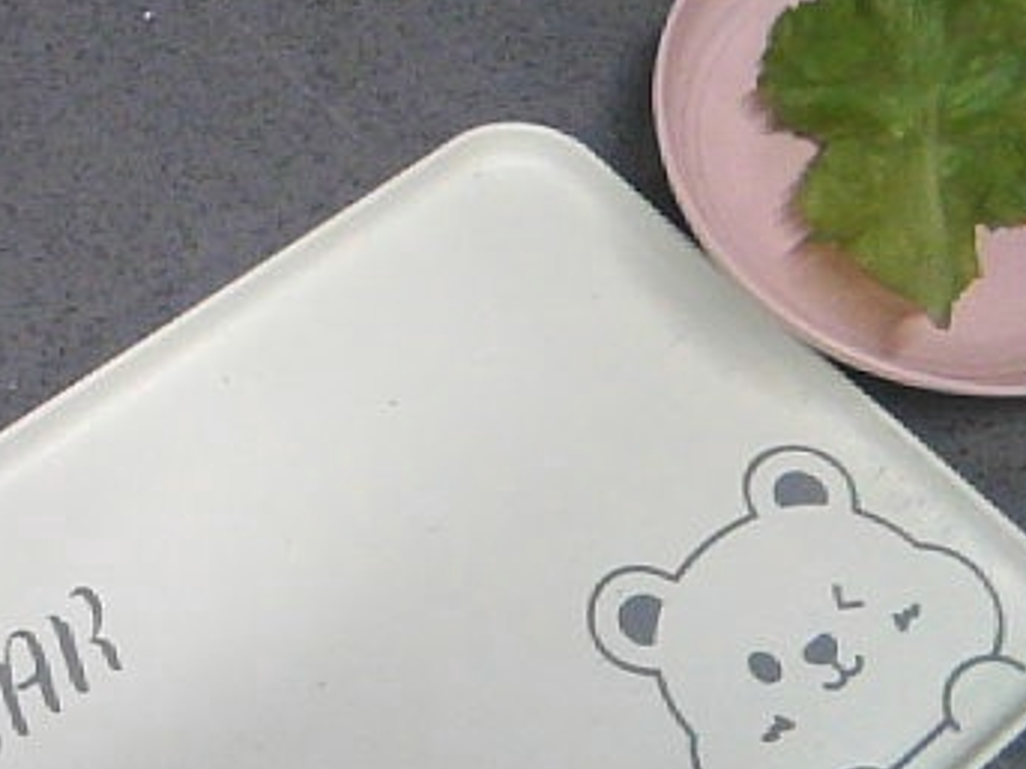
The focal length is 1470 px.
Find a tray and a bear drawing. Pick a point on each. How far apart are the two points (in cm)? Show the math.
Tray: pixel (324, 629), depth ≈ 44.9 cm
Bear drawing: pixel (815, 644), depth ≈ 45.0 cm
Gap across the image ≈ 14.9 cm
Depth gap = 45.0 − 44.9 = 0.1 cm
Total distance = √(gap across the image² + depth gap²) = √(14.9² + 0.1²) = 14.9 cm
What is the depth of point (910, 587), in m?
0.458
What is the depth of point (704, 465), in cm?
47.7
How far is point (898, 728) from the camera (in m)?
0.438
